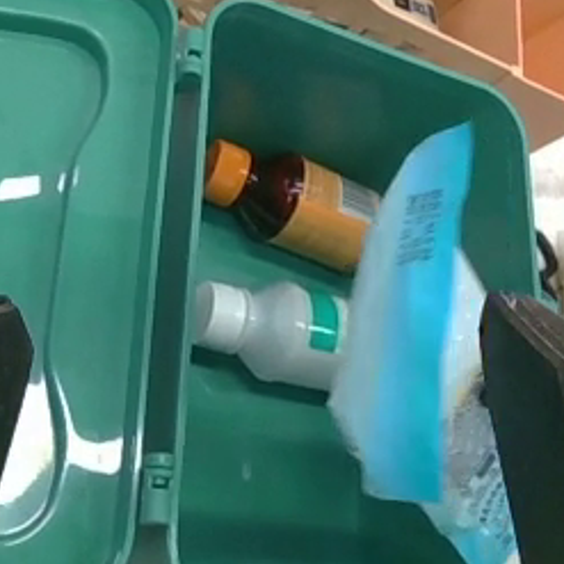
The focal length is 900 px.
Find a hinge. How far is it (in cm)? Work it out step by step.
Position in the image: (158, 473)
Opposite edges: (156, 453), (156, 524)
Span in pixels = 524 - 453 = 71 px
Real span ≈ 1.9 cm
Depth = focal length · real span / span in pixels = 900 · 1.9 / 71 = 24.1 cm
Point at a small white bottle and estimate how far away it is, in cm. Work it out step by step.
Position in the image: (284, 327)
Opposite edges: (258, 376), (277, 285)
Span in pixels = √((277 - 258)² + (376 - 285)²) = 93 px
Real span ≈ 4.1 cm
Depth = focal length · real span / span in pixels = 900 · 4.1 / 93 = 39.7 cm
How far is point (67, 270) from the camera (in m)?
0.283
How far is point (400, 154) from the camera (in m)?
0.437
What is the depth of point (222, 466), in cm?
39.5
